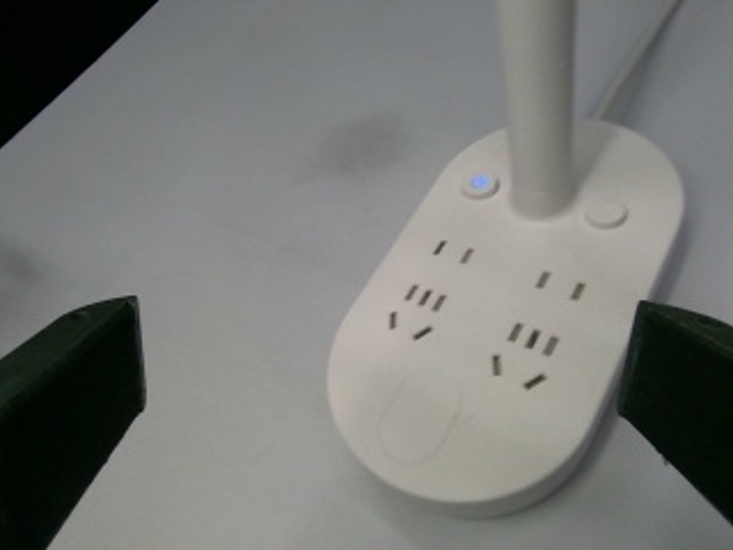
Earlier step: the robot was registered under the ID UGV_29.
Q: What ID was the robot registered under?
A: UGV_29
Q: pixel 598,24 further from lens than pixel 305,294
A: Yes.
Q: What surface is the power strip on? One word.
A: Table
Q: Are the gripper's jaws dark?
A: Yes, the gripper's jaws are dark.
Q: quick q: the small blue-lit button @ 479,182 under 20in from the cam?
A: Yes.
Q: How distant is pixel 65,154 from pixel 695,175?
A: 18.6in.
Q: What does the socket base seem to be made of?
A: It seems to be made of plastic.
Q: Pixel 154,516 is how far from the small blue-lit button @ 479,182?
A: 8.3in.
